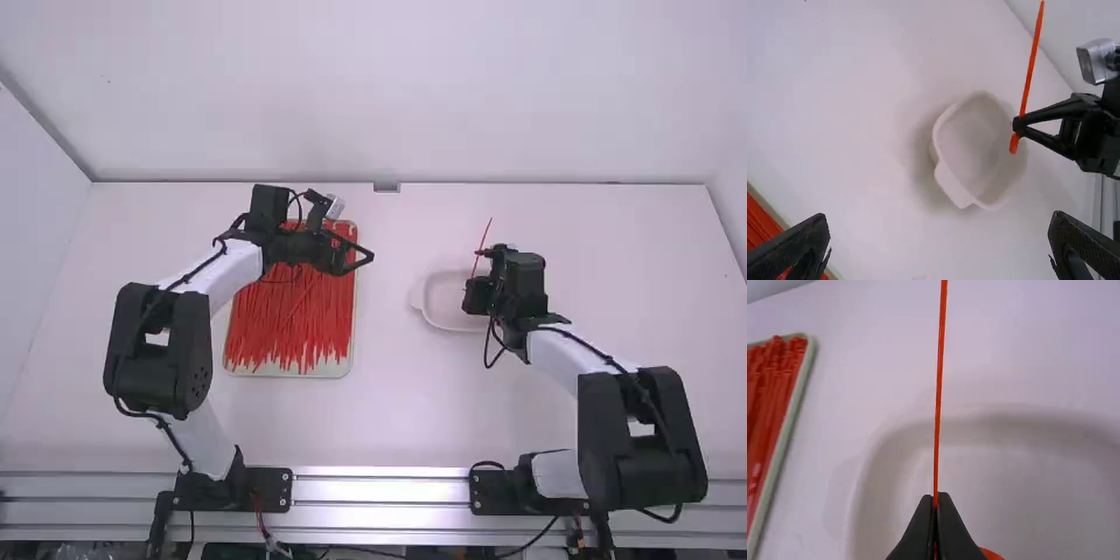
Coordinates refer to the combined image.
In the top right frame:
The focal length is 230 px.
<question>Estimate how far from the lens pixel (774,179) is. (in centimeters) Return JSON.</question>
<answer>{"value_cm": 20.0}</answer>
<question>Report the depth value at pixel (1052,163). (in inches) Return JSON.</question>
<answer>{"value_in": 20.0}</answer>
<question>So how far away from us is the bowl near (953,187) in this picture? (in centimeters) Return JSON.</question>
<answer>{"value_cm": 26.0}</answer>
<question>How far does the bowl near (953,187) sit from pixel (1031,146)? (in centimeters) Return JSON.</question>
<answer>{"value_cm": 28.9}</answer>
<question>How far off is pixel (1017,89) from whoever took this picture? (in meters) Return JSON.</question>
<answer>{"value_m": 0.553}</answer>
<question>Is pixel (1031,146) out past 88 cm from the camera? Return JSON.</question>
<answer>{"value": false}</answer>
